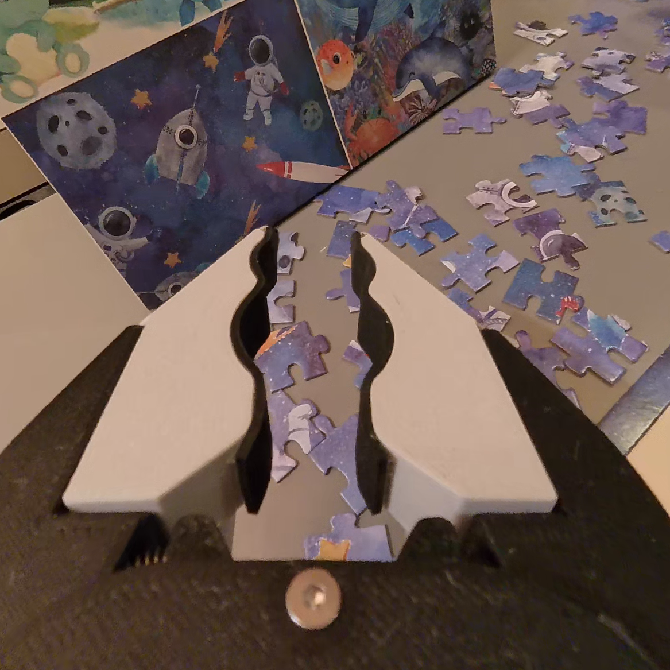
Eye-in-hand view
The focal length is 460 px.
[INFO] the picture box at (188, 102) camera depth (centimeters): 21.0
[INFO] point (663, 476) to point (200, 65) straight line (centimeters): 26.3
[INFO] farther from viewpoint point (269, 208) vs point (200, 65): point (269, 208)
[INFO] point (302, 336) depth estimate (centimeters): 23.2
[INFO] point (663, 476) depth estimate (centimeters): 18.7
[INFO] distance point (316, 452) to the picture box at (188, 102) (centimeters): 17.3
